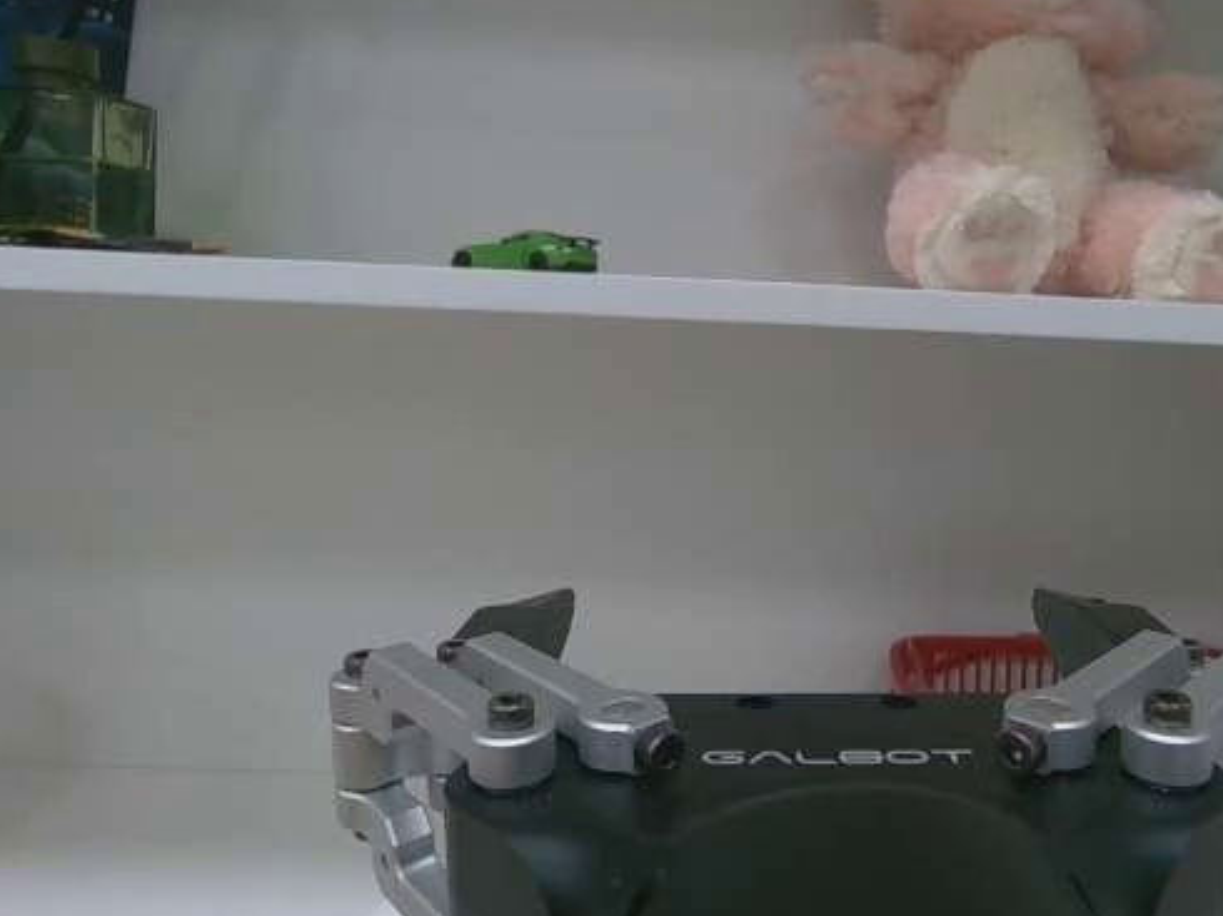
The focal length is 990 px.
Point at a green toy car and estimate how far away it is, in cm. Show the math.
Location: (525, 250)
Edge pixels: (460, 247), (598, 253)
Apparent span = √((598 - 460)² + (253 - 247)²) = 138 px
Real span ≈ 7.5 cm
Depth = focal length · real span / apparent span = 990 · 7.5 / 138 = 53.8 cm
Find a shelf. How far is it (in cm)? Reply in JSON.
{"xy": [700, 300], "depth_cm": 43.1}
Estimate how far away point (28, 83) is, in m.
0.53
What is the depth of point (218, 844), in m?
0.59
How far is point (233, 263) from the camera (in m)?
0.42
